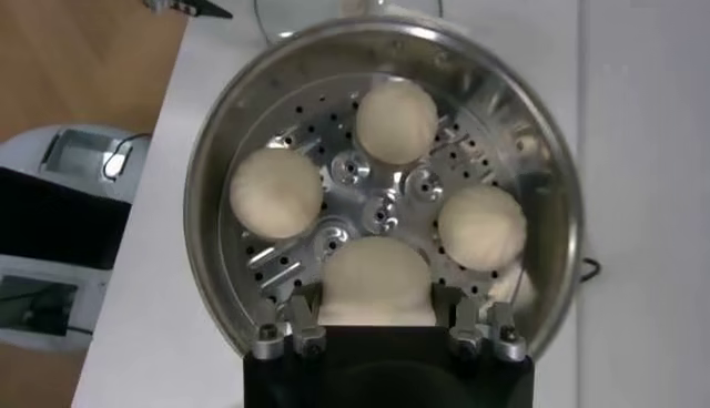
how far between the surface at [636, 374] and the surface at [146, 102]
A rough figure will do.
141 cm
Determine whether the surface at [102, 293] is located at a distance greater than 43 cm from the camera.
yep
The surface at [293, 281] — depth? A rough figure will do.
31 cm
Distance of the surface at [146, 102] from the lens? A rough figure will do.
120 cm
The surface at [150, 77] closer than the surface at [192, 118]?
nope
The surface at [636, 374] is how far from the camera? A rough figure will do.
47 cm
